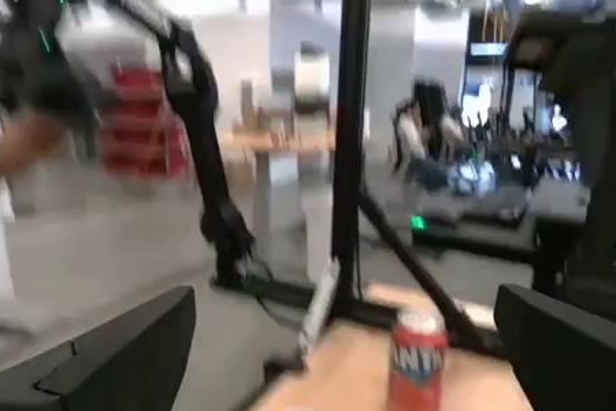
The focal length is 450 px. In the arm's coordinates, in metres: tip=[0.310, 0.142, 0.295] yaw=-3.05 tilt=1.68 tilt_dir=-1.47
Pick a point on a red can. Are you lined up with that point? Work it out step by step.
Red can: pixel (419, 340)
Spot straight below the gripper: below the image
Error right in the image: about 0.124 m
Error up in the image: about 0.349 m
Image right, in the arm's axes = (cos(yaw), sin(yaw)) = (cos(-3.05), sin(-3.05)) = (-0.996, -0.091)
Image up, in the arm's axes = (-sin(yaw), cos(yaw)) = (0.091, -0.996)
Move = error right * image right + error up * image up = 0.124 * (-0.996, -0.091) + 0.349 * (0.091, -0.996) = (-0.092, -0.359) m
Target = tip + move = (0.310, 0.142) + (-0.092, -0.359) = (0.218, -0.217) m
Length of the move = sqrt((-0.092)^2 + (-0.359)^2) = 0.371 m
Lined up (within 0.02 m)? 0.371 >= 0.02, so no
